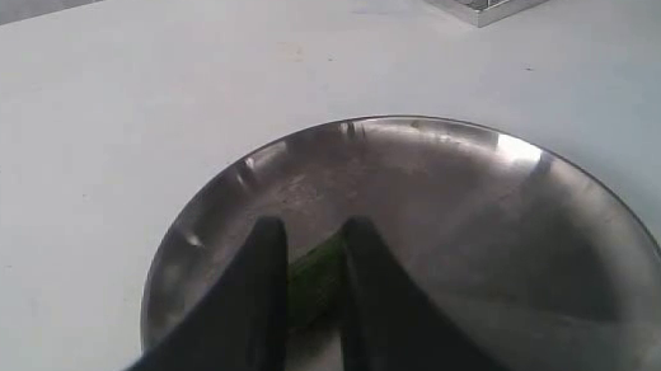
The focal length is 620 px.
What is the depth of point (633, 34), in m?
0.51
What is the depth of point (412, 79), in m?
0.49
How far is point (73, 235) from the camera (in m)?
0.37
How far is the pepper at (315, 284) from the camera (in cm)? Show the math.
Physical size ~ 3.9 cm
Endpoints: (315, 247), (315, 325)
Apparent size = 325 - 247 = 78 px
Depth = focal length * physical size / apparent size = 620 * 3.9 / 78 = 31.0 cm
